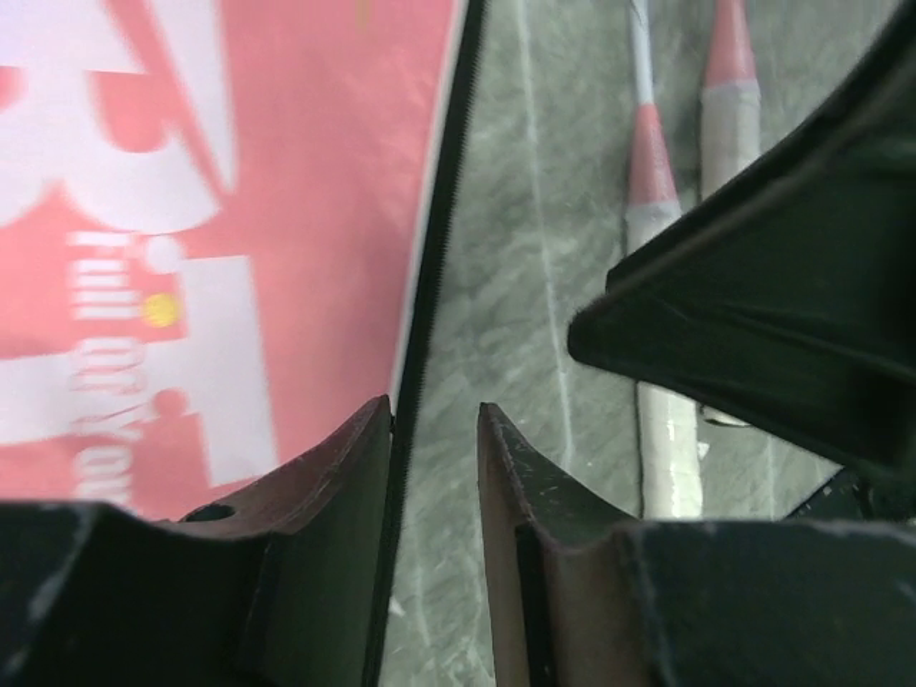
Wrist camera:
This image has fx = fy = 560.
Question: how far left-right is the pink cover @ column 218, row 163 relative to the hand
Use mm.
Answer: 80 mm to the left

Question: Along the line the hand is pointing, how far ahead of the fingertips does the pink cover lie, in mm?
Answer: 95 mm

